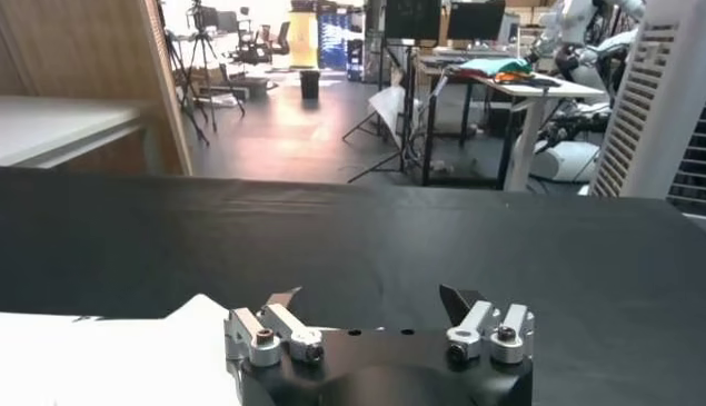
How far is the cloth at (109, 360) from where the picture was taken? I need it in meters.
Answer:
0.28m
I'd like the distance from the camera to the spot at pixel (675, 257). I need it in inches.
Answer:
16in
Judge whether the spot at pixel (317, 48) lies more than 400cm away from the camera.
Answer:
yep
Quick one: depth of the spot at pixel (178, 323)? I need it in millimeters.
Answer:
310mm
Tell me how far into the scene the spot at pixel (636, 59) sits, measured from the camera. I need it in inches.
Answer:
43in
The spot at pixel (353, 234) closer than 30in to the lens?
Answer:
yep
